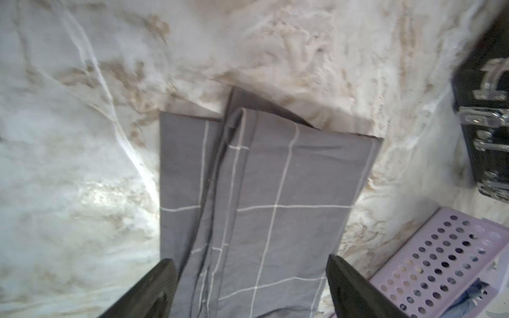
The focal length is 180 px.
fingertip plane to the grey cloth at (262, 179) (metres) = 0.063
